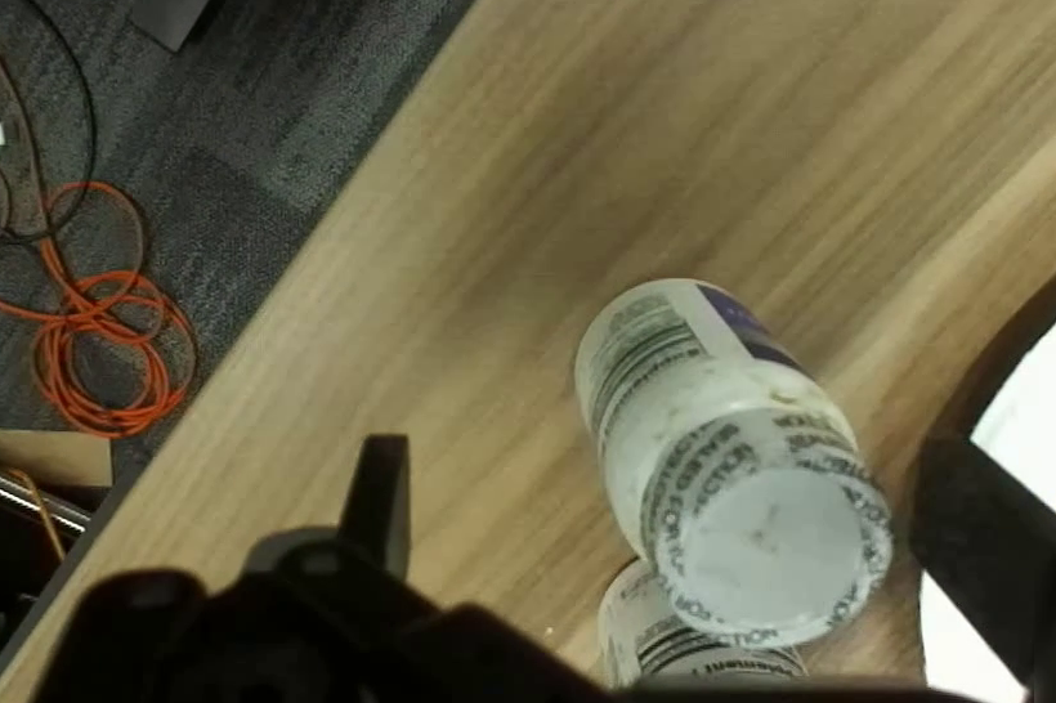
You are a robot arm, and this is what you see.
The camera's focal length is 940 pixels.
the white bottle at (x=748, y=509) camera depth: 15.1 centimetres
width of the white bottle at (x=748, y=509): 4.3 centimetres
